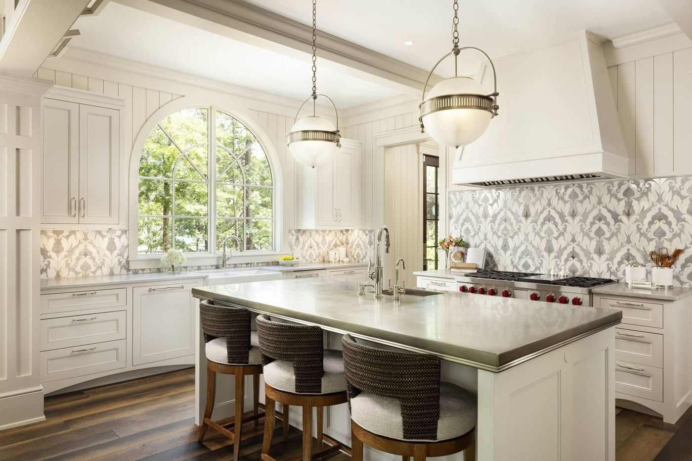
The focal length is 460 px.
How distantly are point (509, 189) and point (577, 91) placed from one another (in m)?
1.26

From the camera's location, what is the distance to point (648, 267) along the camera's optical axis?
3924mm

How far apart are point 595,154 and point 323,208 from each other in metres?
3.43

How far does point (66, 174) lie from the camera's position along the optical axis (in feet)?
13.9

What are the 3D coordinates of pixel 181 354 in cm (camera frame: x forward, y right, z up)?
(454, -163, -123)

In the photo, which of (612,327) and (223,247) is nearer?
(612,327)

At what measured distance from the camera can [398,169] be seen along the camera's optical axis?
6992 millimetres

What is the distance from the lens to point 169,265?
16.2ft

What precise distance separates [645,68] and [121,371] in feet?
17.5

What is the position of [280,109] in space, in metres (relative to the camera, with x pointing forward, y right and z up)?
(6.11, -0.88, 1.60)

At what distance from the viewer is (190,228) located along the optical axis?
211 inches

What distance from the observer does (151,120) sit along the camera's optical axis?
195 inches

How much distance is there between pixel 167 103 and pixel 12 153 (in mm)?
2028

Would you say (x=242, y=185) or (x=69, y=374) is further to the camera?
(x=242, y=185)

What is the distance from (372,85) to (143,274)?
335 cm

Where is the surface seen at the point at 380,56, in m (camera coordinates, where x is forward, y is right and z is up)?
(4.52, 0.34, 1.71)

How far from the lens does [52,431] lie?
10.4 feet

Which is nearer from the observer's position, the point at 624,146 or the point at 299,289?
the point at 299,289

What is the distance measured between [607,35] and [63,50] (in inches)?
181

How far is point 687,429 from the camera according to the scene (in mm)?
3227

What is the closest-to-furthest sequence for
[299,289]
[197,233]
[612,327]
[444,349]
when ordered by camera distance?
[444,349] → [612,327] → [299,289] → [197,233]

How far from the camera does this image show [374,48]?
4379 millimetres

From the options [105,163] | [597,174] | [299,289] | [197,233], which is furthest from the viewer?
[197,233]
